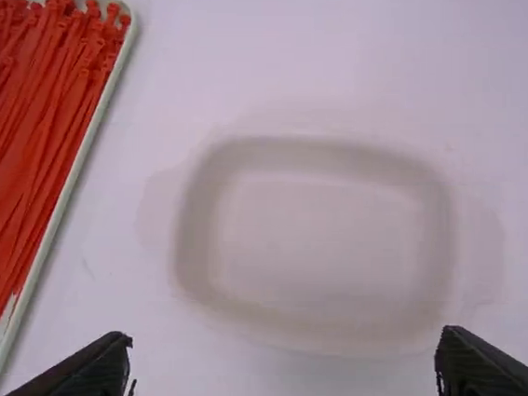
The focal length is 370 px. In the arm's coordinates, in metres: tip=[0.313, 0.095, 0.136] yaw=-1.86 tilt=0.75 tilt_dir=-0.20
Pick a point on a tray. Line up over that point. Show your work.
Tray: pixel (13, 311)
Where the gripper would land: (306, 335)
Error right in the picture ~ -0.222 m
Error up in the picture ~ 0.018 m
Picture right, in the arm's axes = (cos(yaw), sin(yaw)) = (cos(-1.86), sin(-1.86)) = (-0.285, -0.958)
Picture up, in the arm's axes = (-sin(yaw), cos(yaw)) = (0.958, -0.285)
Move = error right * picture right + error up * picture up = -0.222 * (-0.285, -0.958) + 0.018 * (0.958, -0.285) = (0.081, 0.208) m
Goal = tip + move = (0.313, 0.095) + (0.081, 0.208) = (0.394, 0.303) m
Length of the move = sqrt(0.081**2 + 0.208**2) = 0.223 m
Lined up to begin with (within 0.02 m)? 0.223 >= 0.02, so no
